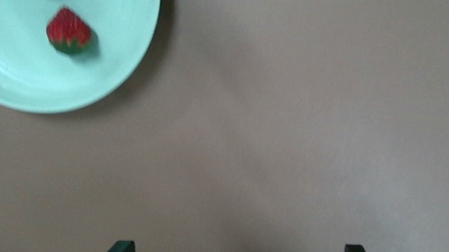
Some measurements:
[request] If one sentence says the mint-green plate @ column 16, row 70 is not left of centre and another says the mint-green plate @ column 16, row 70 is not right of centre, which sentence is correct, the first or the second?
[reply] The second.
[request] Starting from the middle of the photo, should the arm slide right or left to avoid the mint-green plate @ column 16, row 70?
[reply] Right.
